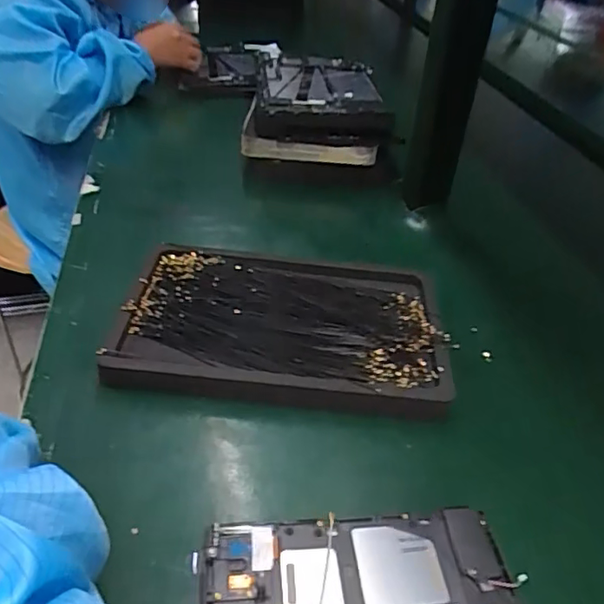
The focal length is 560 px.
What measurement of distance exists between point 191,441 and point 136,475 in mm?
39

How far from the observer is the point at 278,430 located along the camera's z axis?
375 millimetres

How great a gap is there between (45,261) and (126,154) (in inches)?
15.63

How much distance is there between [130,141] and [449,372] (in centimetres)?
59.8

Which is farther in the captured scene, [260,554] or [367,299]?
[367,299]

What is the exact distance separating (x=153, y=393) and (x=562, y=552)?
274 mm

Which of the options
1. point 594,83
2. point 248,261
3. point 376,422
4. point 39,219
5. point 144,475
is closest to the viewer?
point 144,475

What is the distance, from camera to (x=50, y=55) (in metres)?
0.72

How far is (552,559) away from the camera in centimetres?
31.0

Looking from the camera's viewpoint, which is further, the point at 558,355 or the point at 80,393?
the point at 558,355

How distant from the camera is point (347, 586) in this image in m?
0.27

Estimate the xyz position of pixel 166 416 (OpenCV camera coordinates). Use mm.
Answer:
(-92, 78, 379)

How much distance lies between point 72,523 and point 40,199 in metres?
0.87

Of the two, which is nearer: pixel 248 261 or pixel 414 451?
pixel 414 451

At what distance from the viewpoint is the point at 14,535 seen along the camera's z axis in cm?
18.2

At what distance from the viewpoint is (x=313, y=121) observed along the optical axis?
1.961 feet

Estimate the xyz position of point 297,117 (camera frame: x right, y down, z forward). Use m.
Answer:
(-0.005, -0.199, 0.601)

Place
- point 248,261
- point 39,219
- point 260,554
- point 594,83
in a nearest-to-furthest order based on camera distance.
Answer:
point 260,554, point 248,261, point 39,219, point 594,83

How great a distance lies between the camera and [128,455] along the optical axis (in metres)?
0.35

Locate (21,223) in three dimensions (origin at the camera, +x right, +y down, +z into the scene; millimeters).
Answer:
(-534, -149, 1061)

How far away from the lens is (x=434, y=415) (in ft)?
1.25

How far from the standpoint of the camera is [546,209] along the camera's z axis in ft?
2.08

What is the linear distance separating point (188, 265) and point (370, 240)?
0.664 feet
